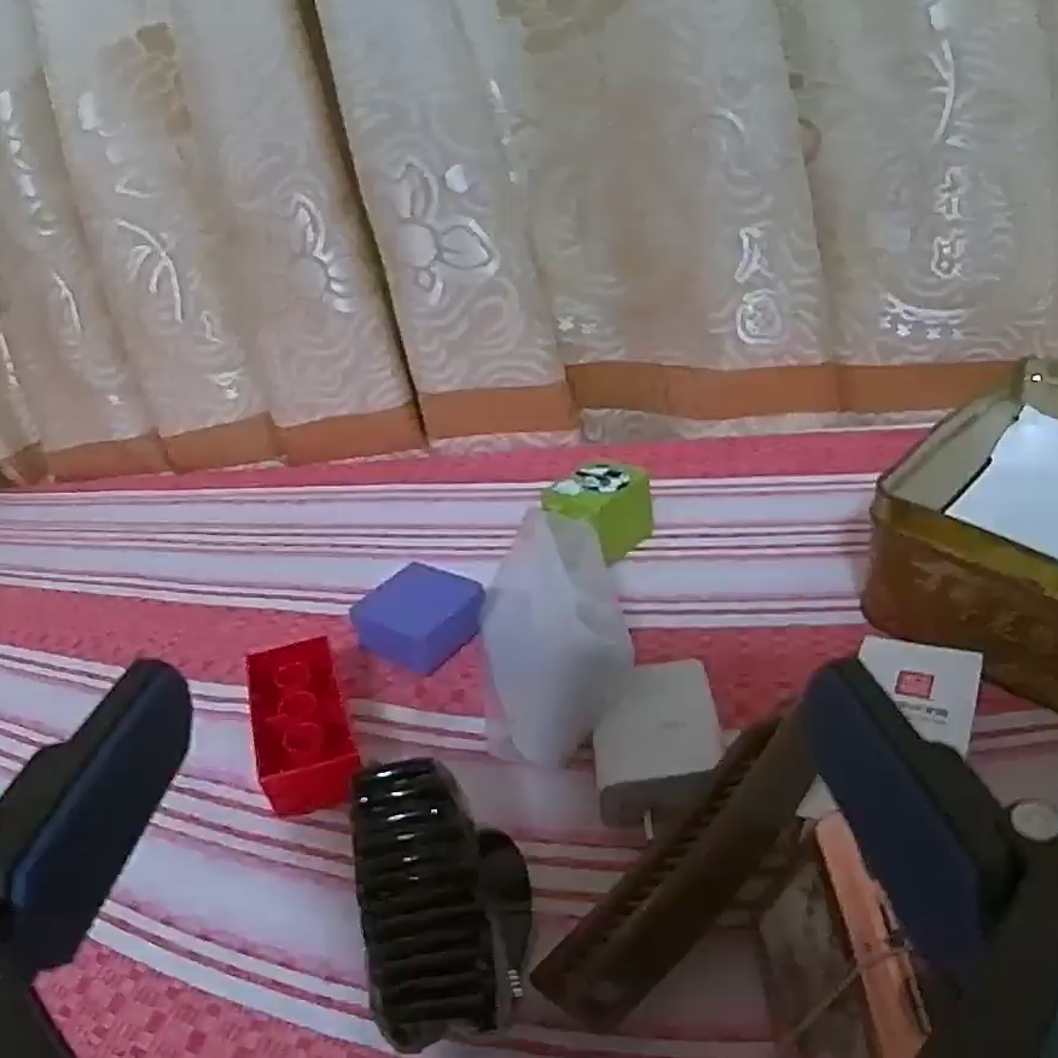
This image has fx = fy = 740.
[request] If the gripper were lined up over the white packet located at <552, 650> but meant to reach the white card located at <920, 691>, which way should it shift in the image, left or right?
[reply] right
[request] Once the picture is given a quarter turn to the right, is the white packet located at <552, 650> positioned lower or higher than the red brick located at <297, 722>?
[reply] lower
[request] If someone meant to list the purple block located at <416, 614> and the brown harmonica from right to left but mistakenly went left to right, which would they name first, the purple block located at <416, 614> or the brown harmonica?
[reply] the purple block
[request] Suppose a depth sensor read the brown harmonica as exactly as far away as the red brick located at <297, 722>, and the reading for the red brick located at <297, 722> was accurate. Was the reading for the brown harmonica too high or too low?
[reply] too high
[request] If this image were a map with north pointing down, which of the brown harmonica or the purple block located at <416, 614> would lie further north?
[reply] the brown harmonica
[request] Working right-to-left across the frame, which of the white card located at <920, 691> and the purple block located at <416, 614> gets handled last, the purple block located at <416, 614> or the white card located at <920, 691>?
[reply] the purple block
